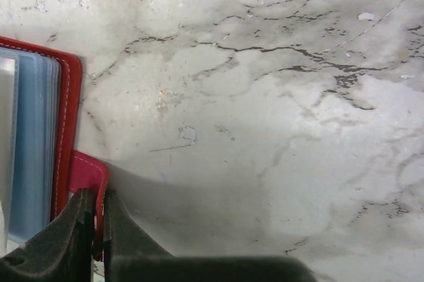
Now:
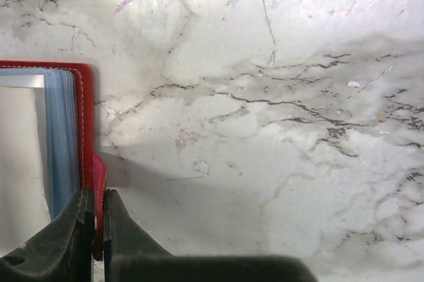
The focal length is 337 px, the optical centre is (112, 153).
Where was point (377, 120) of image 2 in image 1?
[399, 61]
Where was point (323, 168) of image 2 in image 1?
[331, 127]
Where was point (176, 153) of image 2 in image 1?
[158, 119]
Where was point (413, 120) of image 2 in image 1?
out of view
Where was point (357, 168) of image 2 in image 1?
[374, 124]
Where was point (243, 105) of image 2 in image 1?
[231, 55]
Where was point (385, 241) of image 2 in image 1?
[412, 212]
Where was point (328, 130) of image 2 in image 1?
[336, 78]
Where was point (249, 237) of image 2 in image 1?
[247, 213]
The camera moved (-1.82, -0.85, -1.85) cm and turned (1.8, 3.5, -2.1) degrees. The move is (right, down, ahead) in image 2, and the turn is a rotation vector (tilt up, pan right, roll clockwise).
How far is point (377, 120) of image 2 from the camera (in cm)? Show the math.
Match in image 1: (399, 61)
Lens distortion: too large to triangulate
Estimated depth ≈ 11.8 cm
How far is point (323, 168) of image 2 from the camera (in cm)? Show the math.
Match in image 1: (331, 127)
Lens distortion: small
With the camera's turn undone = (331, 127) rotated by (-1.8, -3.5, 2.1) degrees = (303, 146)
Disparity in y = 146 - 168 = -22 px
Pixels from centre = 146 - 153 = -7 px
Depth = (focal length × move down - pixels from centre × move ahead) / disparity = (337 × (-0.85) - (-7) × (-1.85)) / (-22) = (-286.45 - 12.95) / (-22) = -299.4 / (-22) = 13.6 cm
